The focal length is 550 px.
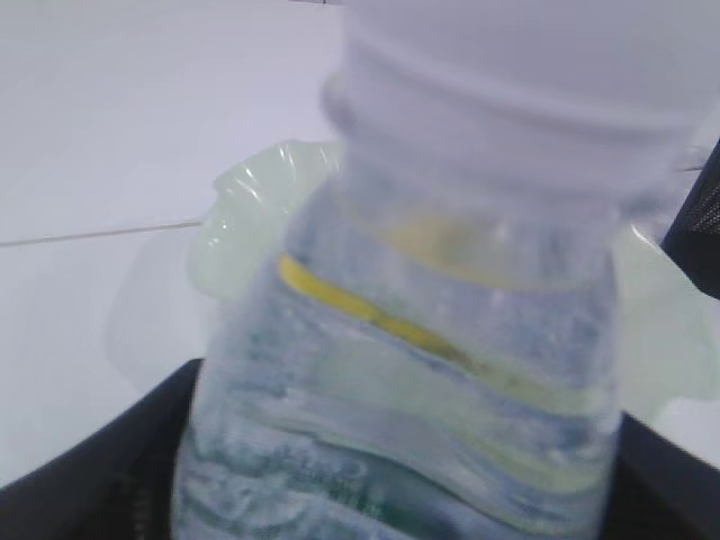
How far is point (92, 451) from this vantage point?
80 mm

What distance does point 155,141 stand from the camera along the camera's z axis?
15.61 inches

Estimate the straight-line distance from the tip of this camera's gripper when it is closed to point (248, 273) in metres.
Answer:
0.145

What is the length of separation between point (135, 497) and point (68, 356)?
171 mm

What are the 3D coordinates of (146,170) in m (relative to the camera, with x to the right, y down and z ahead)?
(-0.139, -0.052, 0.360)

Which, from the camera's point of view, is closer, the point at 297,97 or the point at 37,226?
the point at 37,226

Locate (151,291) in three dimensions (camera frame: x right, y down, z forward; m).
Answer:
(-0.101, 0.019, 0.266)

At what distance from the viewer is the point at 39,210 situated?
30.3 centimetres

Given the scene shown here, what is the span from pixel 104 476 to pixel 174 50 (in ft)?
1.874

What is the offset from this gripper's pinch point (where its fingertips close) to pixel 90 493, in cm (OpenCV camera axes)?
(-3.6, -0.5, -5.0)

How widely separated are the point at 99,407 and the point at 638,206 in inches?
16.30

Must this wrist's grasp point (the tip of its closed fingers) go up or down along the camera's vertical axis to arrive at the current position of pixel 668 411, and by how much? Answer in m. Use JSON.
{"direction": "down", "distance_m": 0.039}

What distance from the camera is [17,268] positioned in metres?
0.263

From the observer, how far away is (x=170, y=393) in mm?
98

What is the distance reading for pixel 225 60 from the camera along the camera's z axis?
1.877ft

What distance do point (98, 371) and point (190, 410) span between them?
0.145 m

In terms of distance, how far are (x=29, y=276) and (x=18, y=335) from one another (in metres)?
0.040

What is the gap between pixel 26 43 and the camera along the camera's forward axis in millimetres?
510

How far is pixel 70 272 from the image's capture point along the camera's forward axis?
0.878 ft

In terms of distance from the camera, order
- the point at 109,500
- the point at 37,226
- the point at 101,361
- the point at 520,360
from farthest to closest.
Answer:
the point at 37,226, the point at 520,360, the point at 101,361, the point at 109,500

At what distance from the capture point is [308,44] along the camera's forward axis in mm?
681

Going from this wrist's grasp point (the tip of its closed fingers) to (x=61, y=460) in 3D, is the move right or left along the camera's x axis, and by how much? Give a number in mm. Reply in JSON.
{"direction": "left", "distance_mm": 45}

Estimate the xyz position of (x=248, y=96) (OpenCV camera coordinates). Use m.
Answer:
(-0.102, -0.140, 0.500)

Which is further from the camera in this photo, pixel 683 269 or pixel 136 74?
pixel 136 74

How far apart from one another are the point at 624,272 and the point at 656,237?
157 millimetres

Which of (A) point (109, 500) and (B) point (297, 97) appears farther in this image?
(B) point (297, 97)

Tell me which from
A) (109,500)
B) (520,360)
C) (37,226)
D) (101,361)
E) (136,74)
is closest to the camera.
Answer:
(109,500)
